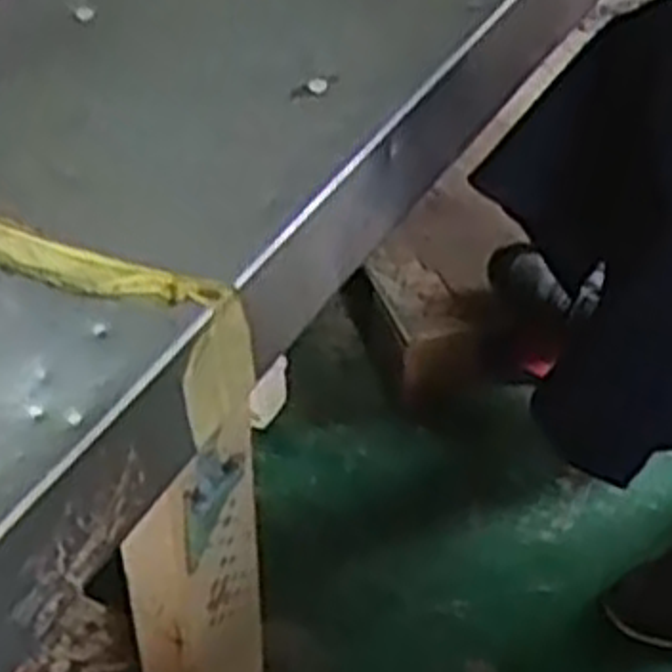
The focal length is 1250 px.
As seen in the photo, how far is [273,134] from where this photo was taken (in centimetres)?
55.3

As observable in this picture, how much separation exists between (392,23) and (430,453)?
765 mm

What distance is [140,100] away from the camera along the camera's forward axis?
1.935 ft

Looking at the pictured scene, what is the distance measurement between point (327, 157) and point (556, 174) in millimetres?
393

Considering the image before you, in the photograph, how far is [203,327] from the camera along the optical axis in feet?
1.510

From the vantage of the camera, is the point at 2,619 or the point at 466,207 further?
the point at 466,207

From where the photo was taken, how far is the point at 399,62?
601mm

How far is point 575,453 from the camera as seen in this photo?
3.324 feet

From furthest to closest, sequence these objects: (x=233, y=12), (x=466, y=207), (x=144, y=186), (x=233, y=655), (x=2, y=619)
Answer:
1. (x=466, y=207)
2. (x=233, y=655)
3. (x=233, y=12)
4. (x=144, y=186)
5. (x=2, y=619)

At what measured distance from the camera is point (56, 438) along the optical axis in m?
0.413

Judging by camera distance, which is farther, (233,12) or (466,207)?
(466,207)

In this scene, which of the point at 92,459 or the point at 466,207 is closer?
the point at 92,459

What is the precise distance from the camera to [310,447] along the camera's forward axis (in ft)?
4.489

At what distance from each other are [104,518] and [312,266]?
0.479 ft

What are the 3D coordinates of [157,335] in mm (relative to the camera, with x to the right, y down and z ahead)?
(-64, 0, 449)

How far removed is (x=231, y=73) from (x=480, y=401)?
0.797 meters

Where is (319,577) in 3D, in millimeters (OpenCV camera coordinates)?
(-16, 230, 1182)

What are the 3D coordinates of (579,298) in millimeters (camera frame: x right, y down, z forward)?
(252, -38, 1296)

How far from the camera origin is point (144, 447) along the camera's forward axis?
439 mm

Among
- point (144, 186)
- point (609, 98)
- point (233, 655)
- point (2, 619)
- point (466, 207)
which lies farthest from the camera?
point (466, 207)

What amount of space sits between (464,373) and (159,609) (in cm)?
58.9

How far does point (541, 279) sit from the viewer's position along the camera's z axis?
4.281 feet

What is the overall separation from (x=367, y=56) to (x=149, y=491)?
262 millimetres
